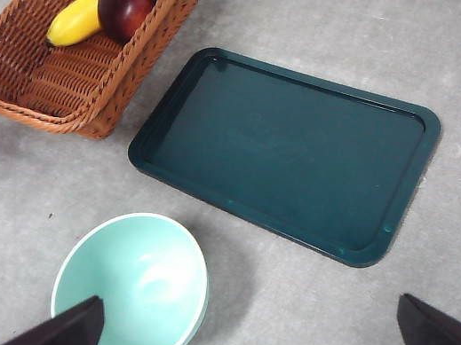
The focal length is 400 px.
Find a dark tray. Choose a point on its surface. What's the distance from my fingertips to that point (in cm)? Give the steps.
Where the fingertips would meet: pixel (253, 307), depth ≈ 12.3 cm
Dark tray: pixel (288, 151), depth ≈ 37.5 cm
Ahead = object depth - fingertip depth = 37.5 - 12.3 = 25.2 cm
Right of the fingertips ≈ 3.4 cm
Down from the fingertips ≈ -8.7 cm
Straight-line distance = √(ahead² + right² + down²) = √(25.2² + 3.4² + (-8.7)²) = 26.9 cm
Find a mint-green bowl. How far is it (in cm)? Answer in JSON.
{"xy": [127, 293], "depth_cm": 34.4}
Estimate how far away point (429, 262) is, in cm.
31.4
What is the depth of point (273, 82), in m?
0.412
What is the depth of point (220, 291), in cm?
33.7
